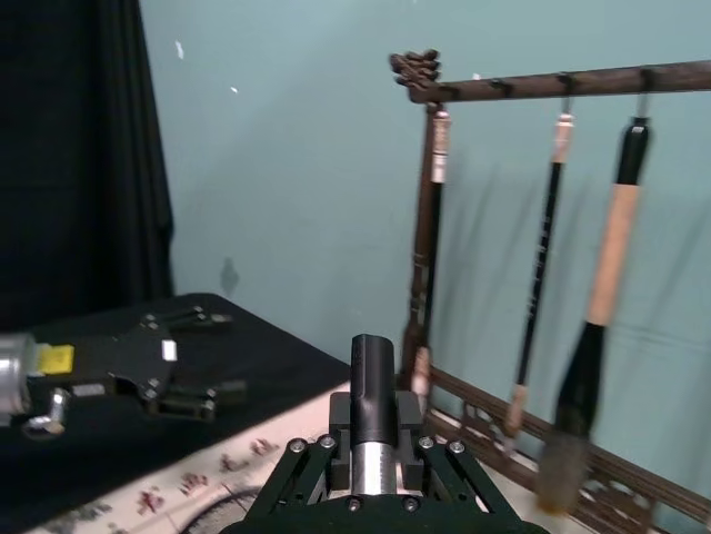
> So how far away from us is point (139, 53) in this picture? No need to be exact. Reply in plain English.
The depth is 823 millimeters.
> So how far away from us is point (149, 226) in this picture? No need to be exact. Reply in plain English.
The depth is 867 millimeters.
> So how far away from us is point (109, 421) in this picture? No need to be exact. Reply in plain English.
The depth is 461 millimeters.
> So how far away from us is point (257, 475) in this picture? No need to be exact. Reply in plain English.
The depth is 395 millimeters.
